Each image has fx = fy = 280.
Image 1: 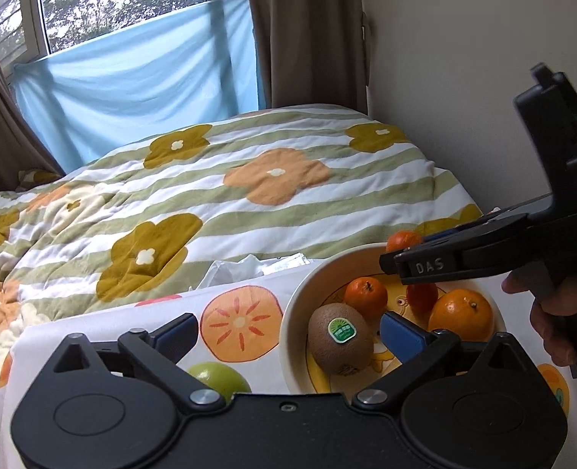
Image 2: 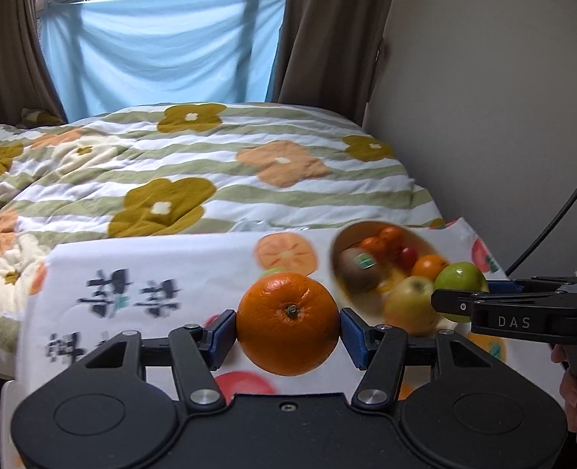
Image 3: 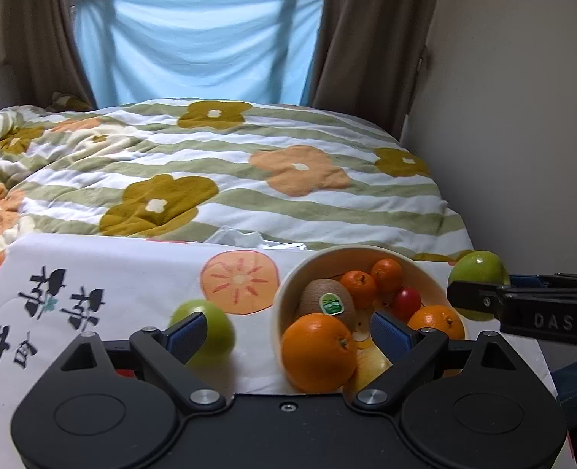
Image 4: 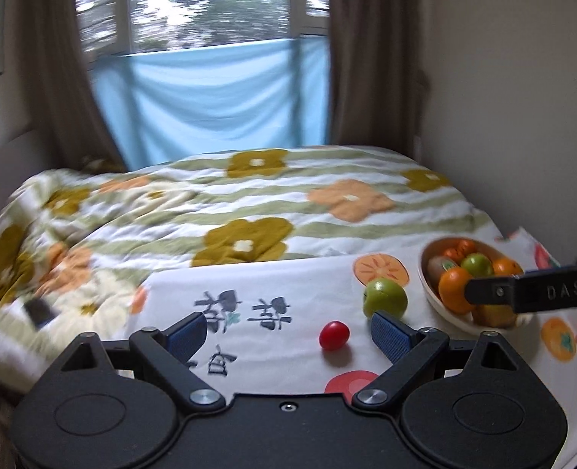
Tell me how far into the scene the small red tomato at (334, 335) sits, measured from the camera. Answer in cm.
28.8 cm
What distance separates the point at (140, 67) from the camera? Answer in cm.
120.5 cm
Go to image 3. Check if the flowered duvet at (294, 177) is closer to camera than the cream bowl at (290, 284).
no
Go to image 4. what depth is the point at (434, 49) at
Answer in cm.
108.1 cm
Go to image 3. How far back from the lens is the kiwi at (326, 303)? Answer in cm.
23.1 cm
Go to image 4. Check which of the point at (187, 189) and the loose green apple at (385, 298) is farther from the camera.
the point at (187, 189)
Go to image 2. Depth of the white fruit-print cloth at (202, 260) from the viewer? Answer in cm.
34.6 cm
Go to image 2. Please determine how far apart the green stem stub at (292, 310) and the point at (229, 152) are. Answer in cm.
83.6 cm
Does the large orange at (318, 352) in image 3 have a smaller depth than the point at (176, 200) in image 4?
yes
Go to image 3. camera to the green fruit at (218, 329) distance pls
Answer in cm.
20.1 cm
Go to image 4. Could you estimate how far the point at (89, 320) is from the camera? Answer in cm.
53.2 cm
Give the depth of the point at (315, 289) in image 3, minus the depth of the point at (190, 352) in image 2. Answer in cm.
16.4 cm
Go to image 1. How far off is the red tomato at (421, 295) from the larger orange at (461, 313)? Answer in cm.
5.0 cm
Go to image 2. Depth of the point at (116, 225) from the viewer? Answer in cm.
61.7 cm
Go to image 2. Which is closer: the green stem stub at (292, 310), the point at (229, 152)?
the green stem stub at (292, 310)
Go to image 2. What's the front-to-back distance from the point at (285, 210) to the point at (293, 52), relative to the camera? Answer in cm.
46.3 cm
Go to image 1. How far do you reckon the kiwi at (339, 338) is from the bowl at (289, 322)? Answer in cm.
4.5 cm
